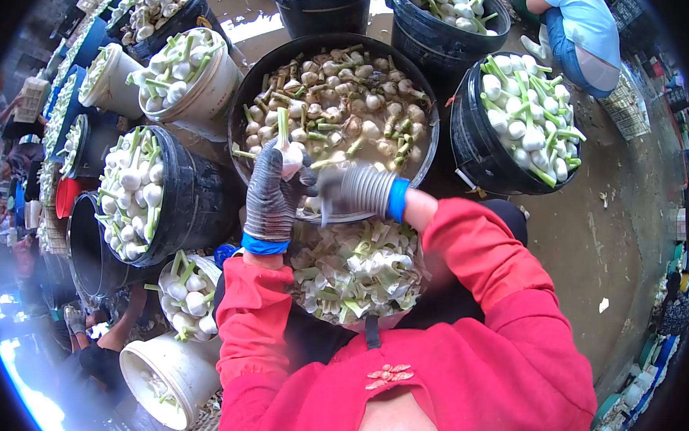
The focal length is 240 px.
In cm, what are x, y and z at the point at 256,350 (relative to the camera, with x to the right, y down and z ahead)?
(-11.9, 18.3, 27.1)

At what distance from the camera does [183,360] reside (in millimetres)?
511

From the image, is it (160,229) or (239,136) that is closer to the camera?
(160,229)

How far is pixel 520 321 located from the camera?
17.1 centimetres

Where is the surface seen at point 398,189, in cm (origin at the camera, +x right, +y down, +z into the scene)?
(7.2, -3.5, 31.0)

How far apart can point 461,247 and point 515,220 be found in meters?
0.13

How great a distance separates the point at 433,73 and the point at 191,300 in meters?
0.98

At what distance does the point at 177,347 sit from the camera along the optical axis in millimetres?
555

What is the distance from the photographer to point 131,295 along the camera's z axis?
31.72 inches

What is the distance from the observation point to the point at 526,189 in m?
0.48

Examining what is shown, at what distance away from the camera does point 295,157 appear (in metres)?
0.29

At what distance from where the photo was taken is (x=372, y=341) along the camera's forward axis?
0.36m

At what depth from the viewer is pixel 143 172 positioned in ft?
1.35

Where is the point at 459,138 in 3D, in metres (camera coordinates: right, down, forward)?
(0.305, -0.204, 0.560)

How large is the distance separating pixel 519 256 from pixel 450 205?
11.8 cm

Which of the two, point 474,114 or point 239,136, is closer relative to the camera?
point 474,114

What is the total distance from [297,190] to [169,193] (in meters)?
0.32

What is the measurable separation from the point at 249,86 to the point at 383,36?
0.62m

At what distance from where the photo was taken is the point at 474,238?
277mm

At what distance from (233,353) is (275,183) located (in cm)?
23.6
